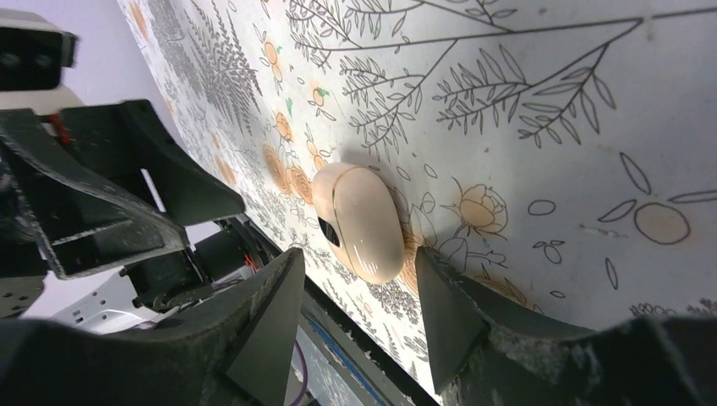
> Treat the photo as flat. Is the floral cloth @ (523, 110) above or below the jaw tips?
above
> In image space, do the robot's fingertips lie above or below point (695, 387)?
above
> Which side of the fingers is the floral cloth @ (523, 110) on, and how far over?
39 millimeters right
